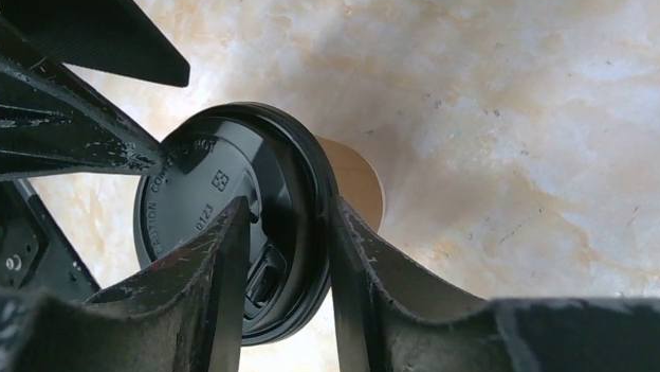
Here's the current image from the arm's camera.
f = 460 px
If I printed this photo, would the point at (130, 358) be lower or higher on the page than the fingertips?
The point at (130, 358) is lower in the photo.
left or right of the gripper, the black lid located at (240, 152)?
It's left for the black lid located at (240, 152).
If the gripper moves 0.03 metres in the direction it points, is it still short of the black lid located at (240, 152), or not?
Nope
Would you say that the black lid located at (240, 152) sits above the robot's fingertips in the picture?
Yep.
